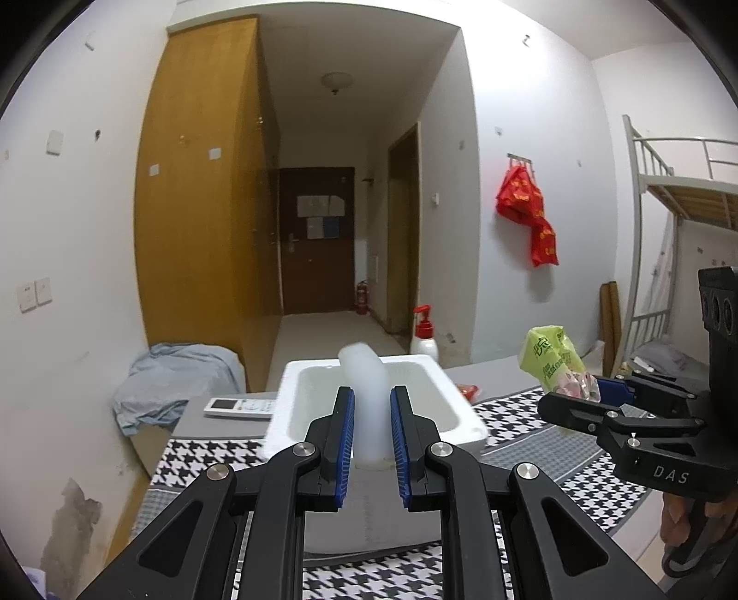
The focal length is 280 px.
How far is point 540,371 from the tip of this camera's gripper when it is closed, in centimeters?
11.4

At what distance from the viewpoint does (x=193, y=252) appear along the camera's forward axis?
1172 mm

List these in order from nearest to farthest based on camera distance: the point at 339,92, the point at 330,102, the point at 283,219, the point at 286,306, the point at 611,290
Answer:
the point at 611,290 → the point at 339,92 → the point at 330,102 → the point at 283,219 → the point at 286,306

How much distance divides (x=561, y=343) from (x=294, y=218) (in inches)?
151.71

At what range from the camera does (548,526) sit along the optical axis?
0.044 metres

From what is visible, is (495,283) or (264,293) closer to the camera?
(495,283)

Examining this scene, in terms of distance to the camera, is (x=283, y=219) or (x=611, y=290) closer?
(x=611, y=290)

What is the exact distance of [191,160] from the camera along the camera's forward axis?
1.033 meters

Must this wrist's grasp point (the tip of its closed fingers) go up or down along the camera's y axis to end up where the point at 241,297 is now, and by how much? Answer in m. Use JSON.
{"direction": "up", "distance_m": 0.163}

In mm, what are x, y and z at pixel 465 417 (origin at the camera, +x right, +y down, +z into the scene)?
(81, 83, 225)

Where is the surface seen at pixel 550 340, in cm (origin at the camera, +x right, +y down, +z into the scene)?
(11.9, 1.3, 16.2)

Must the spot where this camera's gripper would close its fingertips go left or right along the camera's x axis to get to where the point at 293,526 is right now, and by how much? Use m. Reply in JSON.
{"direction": "left", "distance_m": 0.018}

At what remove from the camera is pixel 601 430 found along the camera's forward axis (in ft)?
0.341

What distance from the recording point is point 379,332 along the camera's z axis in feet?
10.515

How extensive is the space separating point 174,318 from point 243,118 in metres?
1.155

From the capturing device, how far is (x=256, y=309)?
6.192 ft

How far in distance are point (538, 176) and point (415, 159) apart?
108.6 cm

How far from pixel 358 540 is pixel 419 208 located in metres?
2.217

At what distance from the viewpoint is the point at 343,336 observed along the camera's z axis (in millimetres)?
3098

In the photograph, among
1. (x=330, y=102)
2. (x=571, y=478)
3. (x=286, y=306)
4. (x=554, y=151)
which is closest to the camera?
(x=571, y=478)

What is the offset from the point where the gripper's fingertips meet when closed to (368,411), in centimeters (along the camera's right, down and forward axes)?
(-0.1, 0.6, -0.7)

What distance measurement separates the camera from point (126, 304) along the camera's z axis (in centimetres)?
101.7

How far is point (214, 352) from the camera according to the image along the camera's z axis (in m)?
1.251

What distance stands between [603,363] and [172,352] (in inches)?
118.68

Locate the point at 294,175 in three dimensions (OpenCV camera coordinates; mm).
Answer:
(-1038, -1969, 3388)

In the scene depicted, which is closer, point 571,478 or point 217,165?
point 571,478

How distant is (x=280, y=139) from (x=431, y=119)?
2.442 meters
